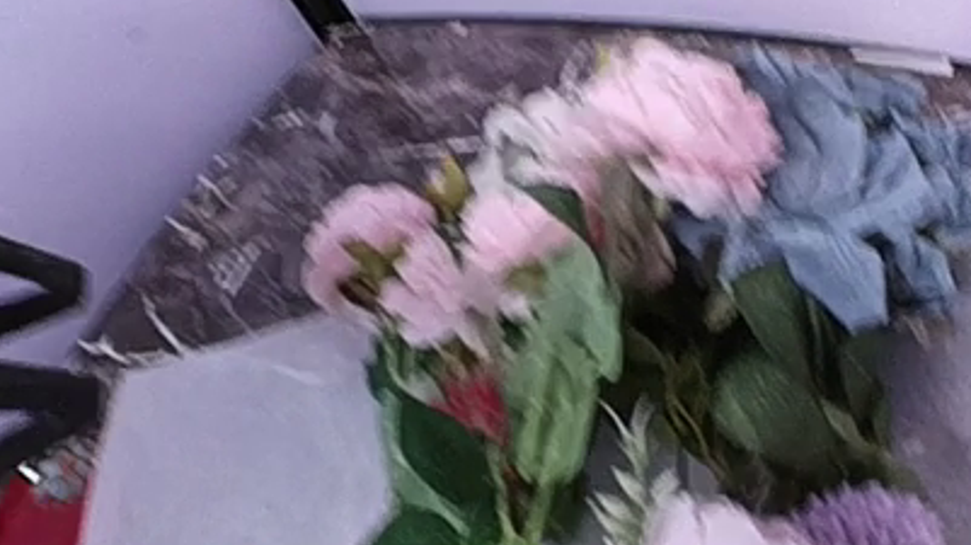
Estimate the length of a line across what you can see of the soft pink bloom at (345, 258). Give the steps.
Actual size ≈ 7.6 cm
Edges: (312, 299), (405, 187)
Apparent size = √((405 - 312)² + (299 - 187)²) = 146 px
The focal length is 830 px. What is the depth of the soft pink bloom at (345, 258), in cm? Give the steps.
Depth = focal length × actual size / apparent size = 830 × 7.6 / 146 = 43.2 cm
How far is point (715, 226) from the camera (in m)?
0.269
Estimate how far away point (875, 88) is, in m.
0.294
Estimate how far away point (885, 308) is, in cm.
26.4
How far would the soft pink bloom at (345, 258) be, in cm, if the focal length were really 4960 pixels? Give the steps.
Depth = focal length × actual size / apparent size = 4960 × 7.6 / 146 = 258.2 cm
